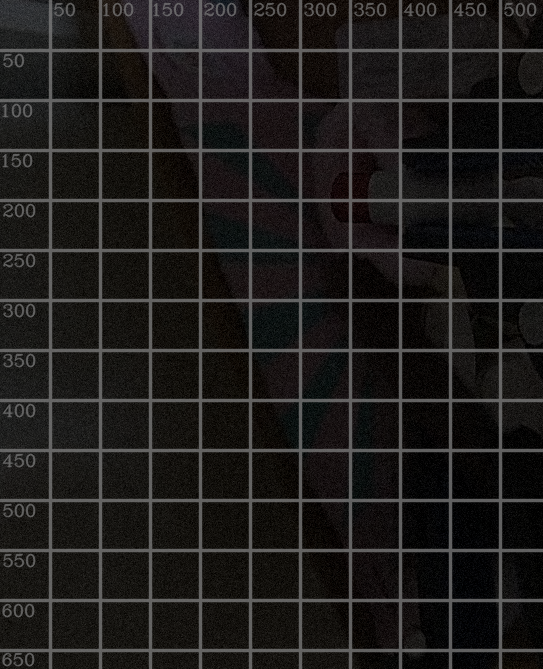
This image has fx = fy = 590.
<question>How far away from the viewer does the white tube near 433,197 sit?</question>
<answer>4.5 inches</answer>
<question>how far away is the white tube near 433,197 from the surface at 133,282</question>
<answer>6.2 inches</answer>
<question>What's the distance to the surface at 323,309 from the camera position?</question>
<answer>8.3 inches</answer>
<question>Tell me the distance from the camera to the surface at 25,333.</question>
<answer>7.9 inches</answer>
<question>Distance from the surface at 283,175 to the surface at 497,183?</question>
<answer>4.3 inches</answer>
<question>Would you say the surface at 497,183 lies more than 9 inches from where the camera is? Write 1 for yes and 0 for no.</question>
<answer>0</answer>
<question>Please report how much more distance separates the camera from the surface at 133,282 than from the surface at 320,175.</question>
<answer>1.5 inches</answer>
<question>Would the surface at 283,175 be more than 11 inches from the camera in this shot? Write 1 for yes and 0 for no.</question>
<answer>0</answer>
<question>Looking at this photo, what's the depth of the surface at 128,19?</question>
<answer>7.3 inches</answer>
